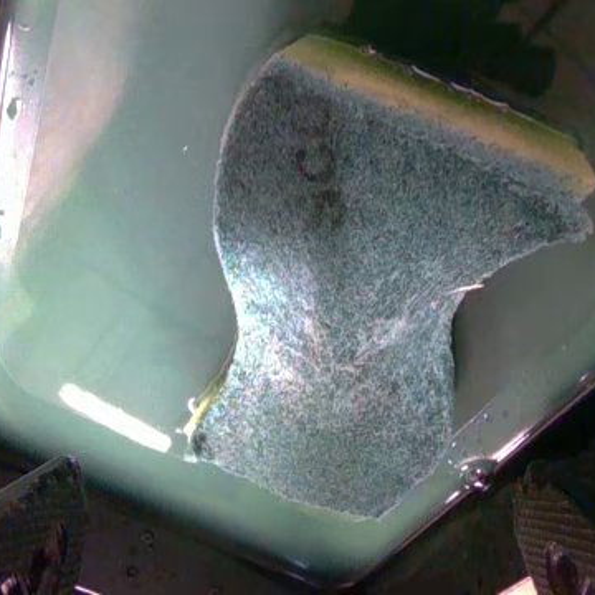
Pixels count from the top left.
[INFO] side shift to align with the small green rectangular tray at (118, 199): Left 4.7 cm.
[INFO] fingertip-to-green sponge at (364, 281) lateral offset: Right 1.4 cm.
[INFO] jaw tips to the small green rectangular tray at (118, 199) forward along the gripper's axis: 6.6 cm.
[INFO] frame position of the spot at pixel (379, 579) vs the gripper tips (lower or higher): Lower.
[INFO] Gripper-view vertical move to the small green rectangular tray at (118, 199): Up.
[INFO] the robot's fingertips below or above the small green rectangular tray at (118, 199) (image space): Below.
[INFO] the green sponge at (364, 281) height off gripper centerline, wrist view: Up 2.8 cm.
